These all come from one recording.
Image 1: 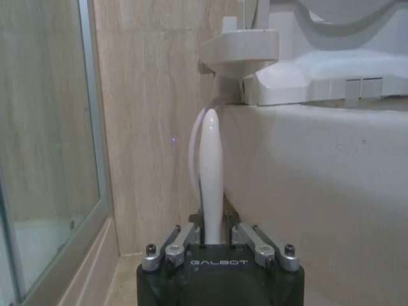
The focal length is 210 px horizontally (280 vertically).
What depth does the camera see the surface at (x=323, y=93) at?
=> roughly 37.8 centimetres
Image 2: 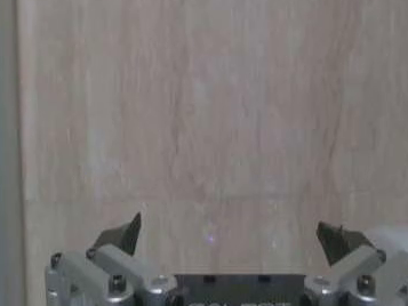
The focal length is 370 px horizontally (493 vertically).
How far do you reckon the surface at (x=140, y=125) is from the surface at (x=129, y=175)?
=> roughly 4.5 centimetres
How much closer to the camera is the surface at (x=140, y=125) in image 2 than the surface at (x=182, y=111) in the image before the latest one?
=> 27.5 centimetres
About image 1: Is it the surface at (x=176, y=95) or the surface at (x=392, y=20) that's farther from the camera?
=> the surface at (x=176, y=95)
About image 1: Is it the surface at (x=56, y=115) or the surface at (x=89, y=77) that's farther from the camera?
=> the surface at (x=89, y=77)
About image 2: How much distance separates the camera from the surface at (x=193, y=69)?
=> roughly 43.1 centimetres
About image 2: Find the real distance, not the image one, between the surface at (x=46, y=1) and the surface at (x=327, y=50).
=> roughly 33.5 centimetres
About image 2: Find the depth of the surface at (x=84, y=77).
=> roughly 43.7 centimetres
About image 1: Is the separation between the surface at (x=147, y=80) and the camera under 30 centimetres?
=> no
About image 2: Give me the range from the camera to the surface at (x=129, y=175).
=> roughly 43.7 centimetres
